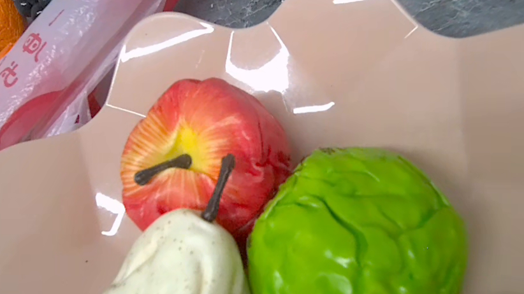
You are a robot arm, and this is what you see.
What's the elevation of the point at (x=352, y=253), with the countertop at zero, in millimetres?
approx. 70 mm

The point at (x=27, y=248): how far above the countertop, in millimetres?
approx. 47 mm

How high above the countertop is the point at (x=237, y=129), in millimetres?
approx. 75 mm

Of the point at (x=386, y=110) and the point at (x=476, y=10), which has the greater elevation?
the point at (x=386, y=110)

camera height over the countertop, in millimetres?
approx. 183 mm

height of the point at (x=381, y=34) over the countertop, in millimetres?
approx. 51 mm

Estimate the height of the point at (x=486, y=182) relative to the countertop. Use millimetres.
approx. 32 mm

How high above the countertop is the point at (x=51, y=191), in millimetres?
approx. 50 mm

